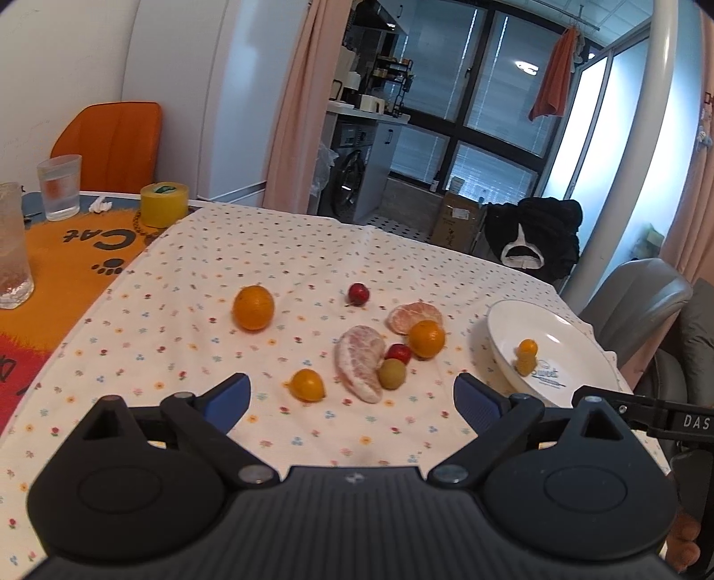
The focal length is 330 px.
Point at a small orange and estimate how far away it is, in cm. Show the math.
Location: (254, 304)
Edge pixels: (253, 285), (253, 330)
Apparent span = 330 - 285 = 45 px
Actual span: about 4.1 cm
Depth = focal length * actual span / apparent span = 330 * 4.1 / 45 = 30.1 cm
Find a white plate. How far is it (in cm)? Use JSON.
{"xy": [571, 361], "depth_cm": 37.5}
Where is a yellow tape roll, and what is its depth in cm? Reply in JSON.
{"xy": [164, 200], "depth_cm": 41.3}
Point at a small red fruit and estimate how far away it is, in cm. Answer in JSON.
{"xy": [397, 351], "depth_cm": 30.6}
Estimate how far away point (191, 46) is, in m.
0.69
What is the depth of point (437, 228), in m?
2.54
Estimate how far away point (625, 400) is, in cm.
14.6
